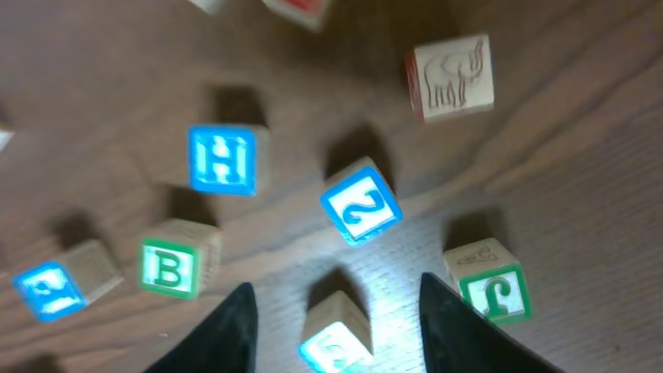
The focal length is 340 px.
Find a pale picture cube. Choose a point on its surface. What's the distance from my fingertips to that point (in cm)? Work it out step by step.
Where the fingertips would meet: pixel (327, 308), depth ~ 9.5 cm
Pale picture cube: pixel (484, 267), depth ~ 16.2 cm
Forward = object depth - fingertip depth = 16.2 - 9.5 = 6.7 cm
Right of the fingertips ~ 7.6 cm
Down from the fingertips ~ 0.5 cm
Straight-line distance = sqrt(forward**2 + right**2 + down**2) = sqrt(6.7**2 + 7.6**2 + 0.5**2) = 10.1 cm
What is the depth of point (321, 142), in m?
0.18
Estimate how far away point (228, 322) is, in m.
0.07
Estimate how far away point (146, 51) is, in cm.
18.0
